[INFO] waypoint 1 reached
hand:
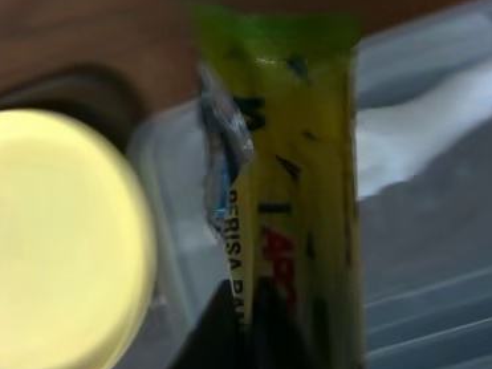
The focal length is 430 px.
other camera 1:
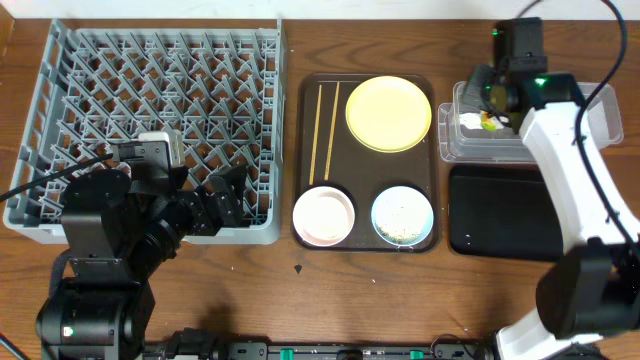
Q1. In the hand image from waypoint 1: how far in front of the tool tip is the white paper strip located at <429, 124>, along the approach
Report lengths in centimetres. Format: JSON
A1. {"value_cm": 16.7}

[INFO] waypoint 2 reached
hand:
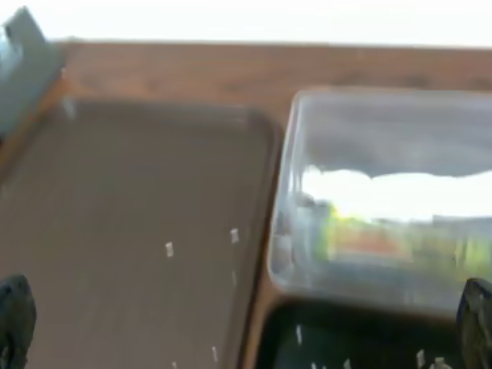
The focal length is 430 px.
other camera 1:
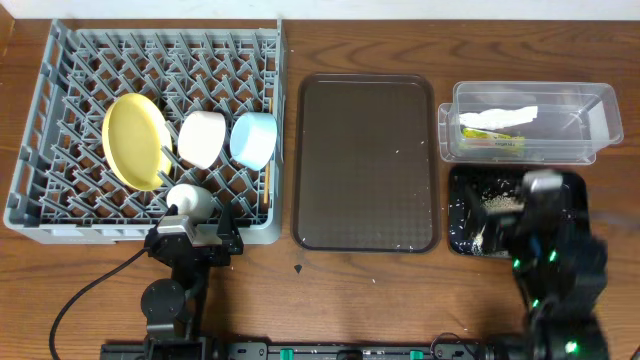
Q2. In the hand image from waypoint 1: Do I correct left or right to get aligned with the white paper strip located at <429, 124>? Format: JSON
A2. {"value": "right"}

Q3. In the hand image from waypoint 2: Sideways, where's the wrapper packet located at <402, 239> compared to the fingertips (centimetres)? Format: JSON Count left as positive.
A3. {"left_cm": -12.9}

